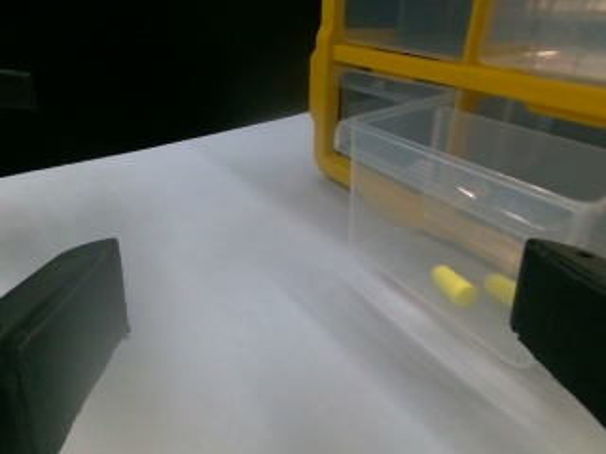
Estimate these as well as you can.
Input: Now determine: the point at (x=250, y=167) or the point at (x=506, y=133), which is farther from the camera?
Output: The point at (x=250, y=167)
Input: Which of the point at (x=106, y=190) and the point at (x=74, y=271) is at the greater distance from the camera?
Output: The point at (x=106, y=190)
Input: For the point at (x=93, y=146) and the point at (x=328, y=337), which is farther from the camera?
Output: The point at (x=93, y=146)
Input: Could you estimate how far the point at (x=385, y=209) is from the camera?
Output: 21.1 cm
